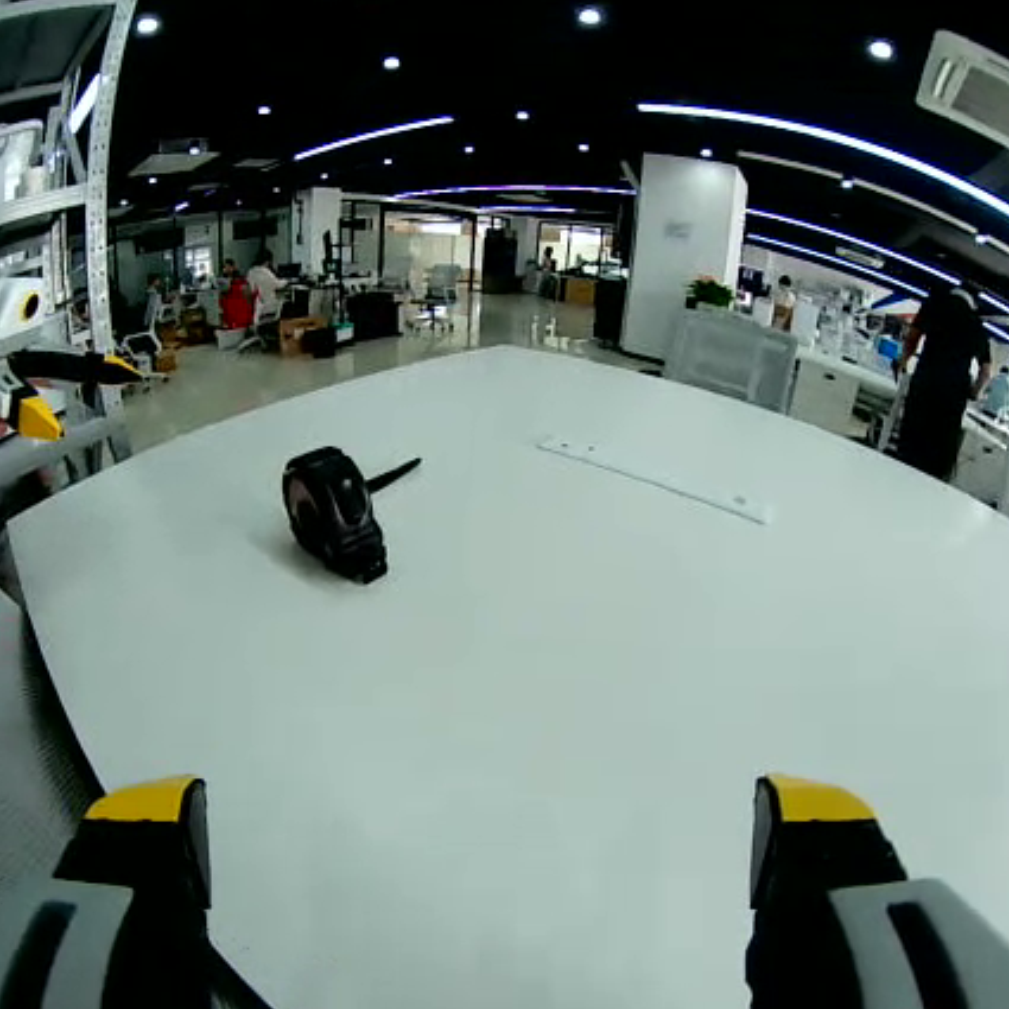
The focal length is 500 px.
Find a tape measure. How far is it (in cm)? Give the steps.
Position in the image: (333, 511)
Endpoints: (323, 562), (352, 459)
Apparent size = √((352 - 323)² + (562 - 459)²) = 107 px
Actual size ≈ 8.4 cm
Depth = focal length · actual size / apparent size = 500 · 8.4 / 107 = 39.3 cm
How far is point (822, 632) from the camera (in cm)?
34.5
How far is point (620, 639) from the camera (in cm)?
33.6
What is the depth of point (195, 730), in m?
0.248
